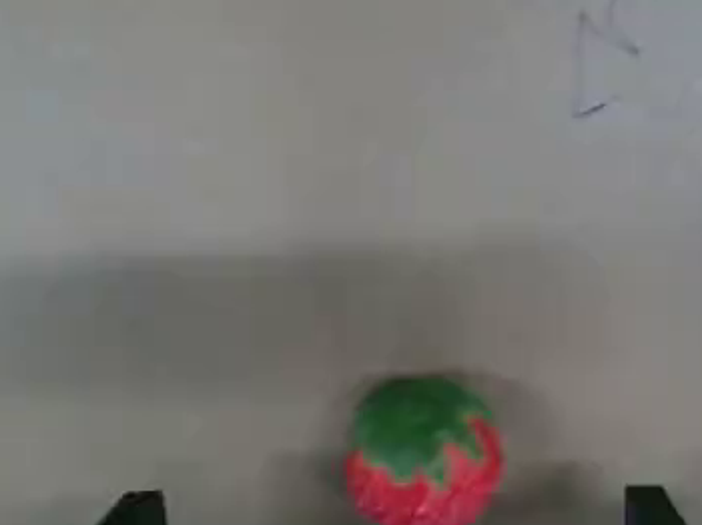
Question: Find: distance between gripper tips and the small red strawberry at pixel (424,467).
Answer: 1.0 cm away.

